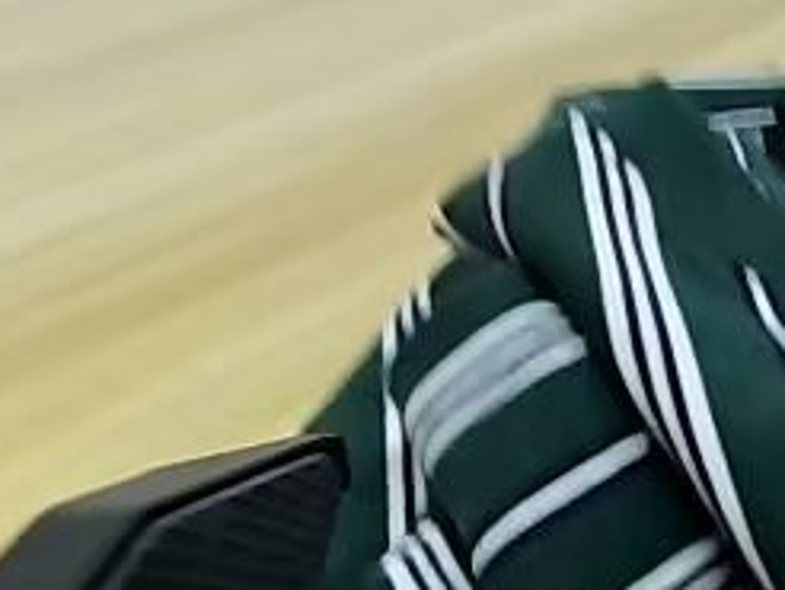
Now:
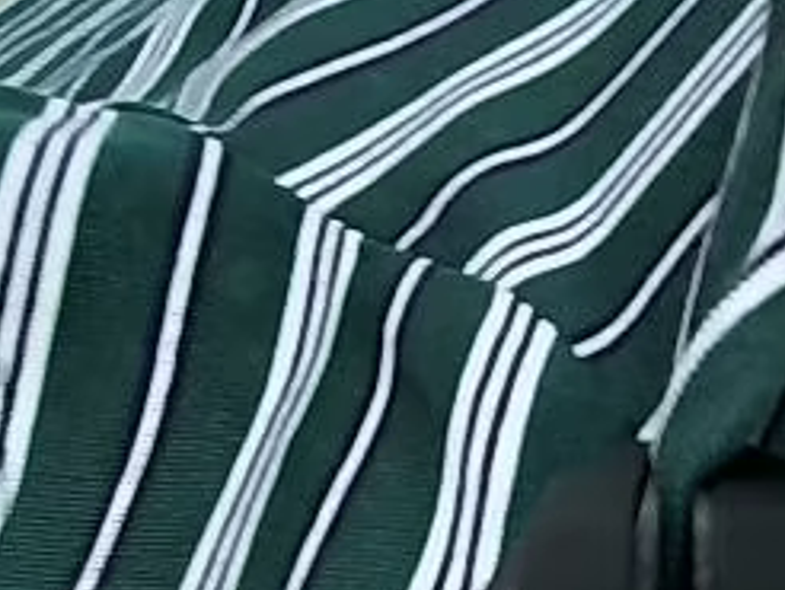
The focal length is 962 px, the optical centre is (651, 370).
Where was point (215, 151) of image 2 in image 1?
moved
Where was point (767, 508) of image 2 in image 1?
on the gripper
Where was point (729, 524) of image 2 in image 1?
on the gripper
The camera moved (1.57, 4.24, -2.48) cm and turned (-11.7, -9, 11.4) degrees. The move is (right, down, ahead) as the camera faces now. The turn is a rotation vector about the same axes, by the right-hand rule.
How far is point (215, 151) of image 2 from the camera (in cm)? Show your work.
Same point in image 1: it moved, so can't triangulate
Depth ≈ 13.2 cm
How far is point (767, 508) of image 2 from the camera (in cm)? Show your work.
Same point in image 1: it moves with the camera, so can't triangulate
Depth ≈ 7.7 cm
